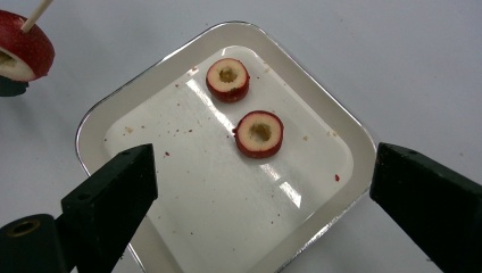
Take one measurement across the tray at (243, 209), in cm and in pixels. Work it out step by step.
Physical size: about 15.0 cm
Edge pixels: (162, 61), (293, 258)
Apparent size = sqrt((293 - 162)^2 + (258 - 61)^2) = 237 px
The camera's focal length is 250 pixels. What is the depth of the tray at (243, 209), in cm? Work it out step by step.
Depth = focal length * physical size / apparent size = 250 * 15.0 / 237 = 15.8 cm
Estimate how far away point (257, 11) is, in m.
0.207
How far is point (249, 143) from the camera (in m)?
0.147
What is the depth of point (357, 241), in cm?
14.7
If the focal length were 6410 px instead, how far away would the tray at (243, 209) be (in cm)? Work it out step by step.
Depth = focal length * physical size / apparent size = 6410 * 15.0 / 237 = 405.7 cm
